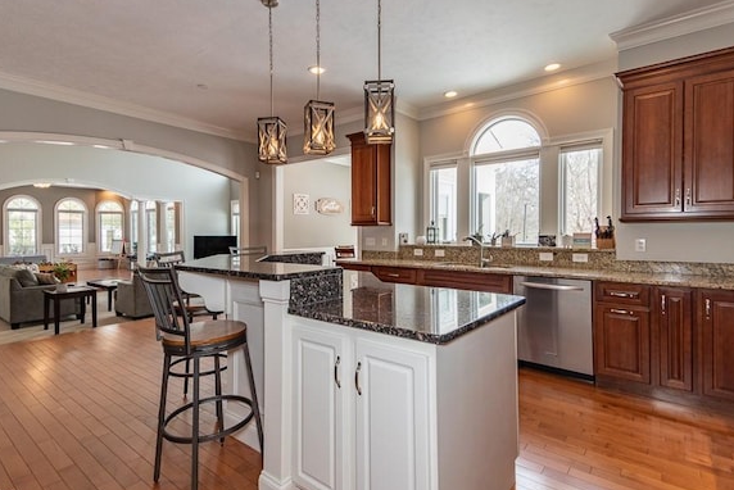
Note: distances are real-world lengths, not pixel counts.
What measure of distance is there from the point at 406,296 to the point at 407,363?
0.63m

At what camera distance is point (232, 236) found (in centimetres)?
1173

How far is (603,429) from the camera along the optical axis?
2.59 m

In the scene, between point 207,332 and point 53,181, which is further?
point 53,181

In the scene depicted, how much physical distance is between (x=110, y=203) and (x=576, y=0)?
15570 millimetres

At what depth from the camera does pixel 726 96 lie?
280 centimetres

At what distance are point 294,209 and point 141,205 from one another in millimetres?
6070

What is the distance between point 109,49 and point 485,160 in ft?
13.0

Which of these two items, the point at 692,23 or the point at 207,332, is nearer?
the point at 207,332

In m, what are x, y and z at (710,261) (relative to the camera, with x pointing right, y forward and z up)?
(2.64, 3.05, -0.12)

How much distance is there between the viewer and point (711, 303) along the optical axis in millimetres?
2716

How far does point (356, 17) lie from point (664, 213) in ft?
9.23

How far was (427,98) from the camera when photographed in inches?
184

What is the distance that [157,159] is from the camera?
436 inches

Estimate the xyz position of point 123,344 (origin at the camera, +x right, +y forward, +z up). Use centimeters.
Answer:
(-284, 454, -115)

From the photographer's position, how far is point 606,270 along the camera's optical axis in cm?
357

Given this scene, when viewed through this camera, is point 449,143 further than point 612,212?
Yes

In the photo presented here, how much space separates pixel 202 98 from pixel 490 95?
3.41 meters

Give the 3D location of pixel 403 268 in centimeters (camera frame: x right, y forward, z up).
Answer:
(41, 440, -26)

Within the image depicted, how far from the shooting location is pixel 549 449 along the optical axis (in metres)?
2.35

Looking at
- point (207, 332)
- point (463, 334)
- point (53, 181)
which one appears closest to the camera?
point (463, 334)

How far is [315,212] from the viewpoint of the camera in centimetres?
859

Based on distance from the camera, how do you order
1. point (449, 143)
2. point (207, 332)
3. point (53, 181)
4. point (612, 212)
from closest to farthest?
1. point (207, 332)
2. point (612, 212)
3. point (449, 143)
4. point (53, 181)
